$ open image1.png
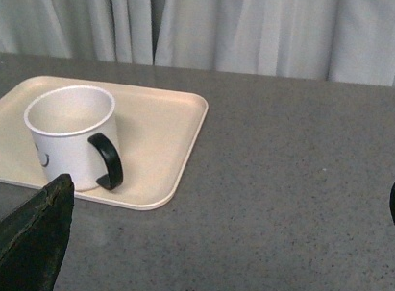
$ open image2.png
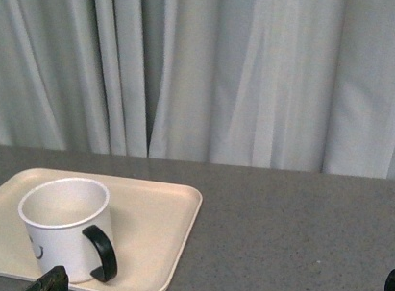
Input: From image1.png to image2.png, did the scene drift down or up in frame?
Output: down
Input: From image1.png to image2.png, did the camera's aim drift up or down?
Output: up
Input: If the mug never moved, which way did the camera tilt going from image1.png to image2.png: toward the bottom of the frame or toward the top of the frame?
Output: toward the top of the frame
